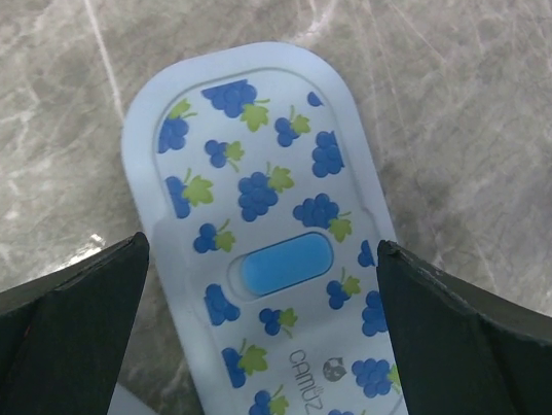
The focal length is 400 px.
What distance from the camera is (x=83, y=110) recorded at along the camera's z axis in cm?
16.6

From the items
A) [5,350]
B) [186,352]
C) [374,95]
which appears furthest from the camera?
[374,95]

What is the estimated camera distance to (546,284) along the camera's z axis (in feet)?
0.684

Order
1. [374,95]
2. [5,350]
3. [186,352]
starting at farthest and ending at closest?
[374,95] > [186,352] > [5,350]

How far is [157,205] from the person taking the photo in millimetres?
162

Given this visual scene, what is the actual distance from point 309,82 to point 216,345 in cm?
11.8

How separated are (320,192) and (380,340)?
2.81 inches

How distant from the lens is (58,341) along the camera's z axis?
3.56 inches

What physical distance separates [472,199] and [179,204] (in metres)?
0.143

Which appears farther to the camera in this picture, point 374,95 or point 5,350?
point 374,95

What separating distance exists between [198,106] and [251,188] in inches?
1.59

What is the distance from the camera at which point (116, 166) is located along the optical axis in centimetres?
16.9

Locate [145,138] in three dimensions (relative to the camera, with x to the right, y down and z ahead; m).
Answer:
(-0.052, -0.028, 0.161)

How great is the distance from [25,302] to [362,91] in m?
0.160

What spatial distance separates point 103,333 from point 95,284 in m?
0.016

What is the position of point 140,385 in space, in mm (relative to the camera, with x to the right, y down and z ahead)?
(-57, 75, 170)

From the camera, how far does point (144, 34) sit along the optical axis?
0.171 m

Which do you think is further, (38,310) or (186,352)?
(186,352)

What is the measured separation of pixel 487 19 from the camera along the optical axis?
203 millimetres

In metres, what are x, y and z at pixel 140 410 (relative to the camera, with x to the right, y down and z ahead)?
(-0.053, 0.079, 0.157)

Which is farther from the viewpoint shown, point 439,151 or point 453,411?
point 439,151

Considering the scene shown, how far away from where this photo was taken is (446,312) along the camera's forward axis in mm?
89

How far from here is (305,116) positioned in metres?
0.174
